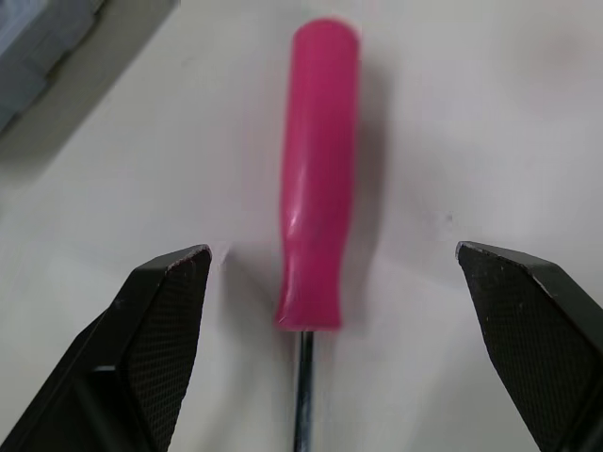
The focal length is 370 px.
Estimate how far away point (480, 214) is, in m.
0.11
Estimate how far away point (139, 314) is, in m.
0.06
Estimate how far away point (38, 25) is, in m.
0.10
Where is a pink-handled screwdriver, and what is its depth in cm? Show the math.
Location: (316, 170)
Edges: (282, 234), (346, 236)
Span in pixels = sqrt((346 - 282)^2 + (236 - 234)^2) = 64 px
True span: about 1.7 cm
Depth = focal length * true span / span in pixels = 370 * 1.7 / 64 = 9.8 cm
